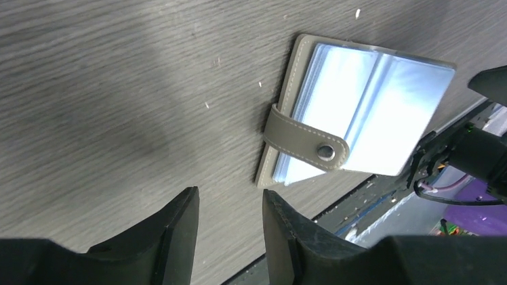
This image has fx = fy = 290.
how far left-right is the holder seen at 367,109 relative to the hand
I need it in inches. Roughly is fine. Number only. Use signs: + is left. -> -4
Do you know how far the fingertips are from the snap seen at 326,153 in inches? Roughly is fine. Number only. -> 2
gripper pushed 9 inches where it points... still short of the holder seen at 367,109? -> Nope.
